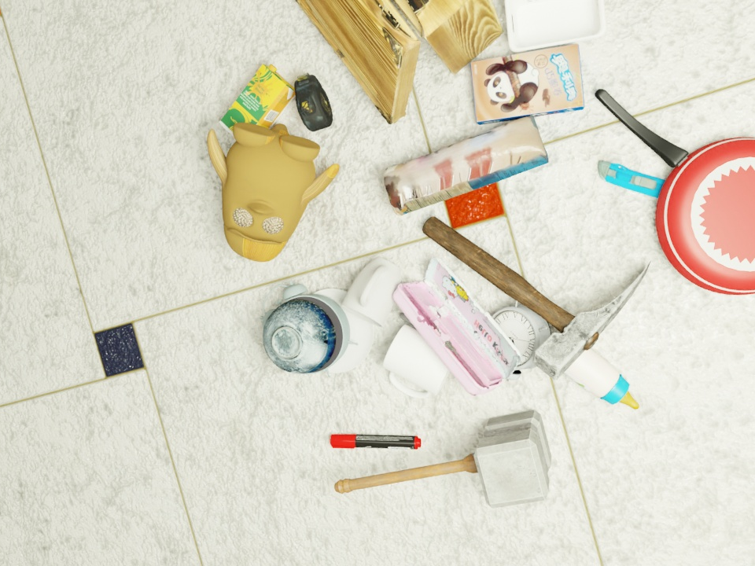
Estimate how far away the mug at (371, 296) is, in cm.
107.1
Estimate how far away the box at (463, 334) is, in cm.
103.1
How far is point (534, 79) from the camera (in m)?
1.005
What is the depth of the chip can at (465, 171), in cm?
103.5
